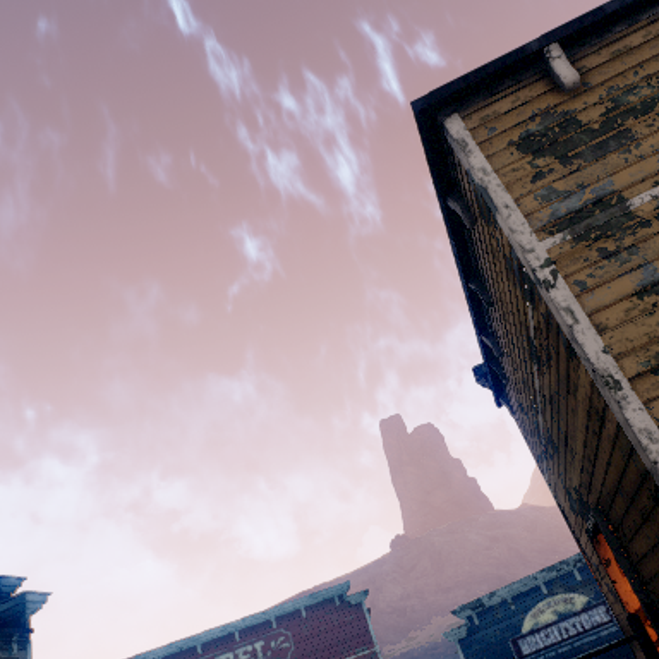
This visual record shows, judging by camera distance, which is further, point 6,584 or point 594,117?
point 6,584

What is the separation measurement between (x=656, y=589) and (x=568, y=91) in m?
5.19

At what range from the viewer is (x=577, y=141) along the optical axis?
5.24 m

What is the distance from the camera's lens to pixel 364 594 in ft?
96.0

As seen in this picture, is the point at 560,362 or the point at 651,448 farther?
the point at 560,362

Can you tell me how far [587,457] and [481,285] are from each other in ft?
10.6

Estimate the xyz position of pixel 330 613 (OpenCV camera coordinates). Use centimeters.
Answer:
(13, 1593, 2906)

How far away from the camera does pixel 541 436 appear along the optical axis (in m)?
8.79

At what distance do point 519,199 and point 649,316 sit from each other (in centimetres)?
170

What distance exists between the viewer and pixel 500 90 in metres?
5.90

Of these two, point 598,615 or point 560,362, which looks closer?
point 560,362

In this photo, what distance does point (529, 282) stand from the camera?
508 cm

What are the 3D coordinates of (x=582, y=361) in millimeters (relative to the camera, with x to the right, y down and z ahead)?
(2099, 260, 4268)

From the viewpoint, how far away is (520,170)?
5.32m

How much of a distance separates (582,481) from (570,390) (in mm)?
2244

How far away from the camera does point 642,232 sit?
14.8 ft

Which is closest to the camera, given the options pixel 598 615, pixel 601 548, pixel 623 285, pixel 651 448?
pixel 651 448

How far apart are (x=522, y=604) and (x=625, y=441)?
76.6ft

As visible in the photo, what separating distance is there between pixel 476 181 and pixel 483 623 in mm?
24412

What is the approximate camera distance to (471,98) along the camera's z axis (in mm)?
5993

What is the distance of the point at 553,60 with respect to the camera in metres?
5.68

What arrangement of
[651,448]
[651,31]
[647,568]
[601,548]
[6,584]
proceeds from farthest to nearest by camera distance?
1. [6,584]
2. [601,548]
3. [651,31]
4. [647,568]
5. [651,448]

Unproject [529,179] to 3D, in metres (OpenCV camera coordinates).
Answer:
(1.93, -1.40, 5.24)
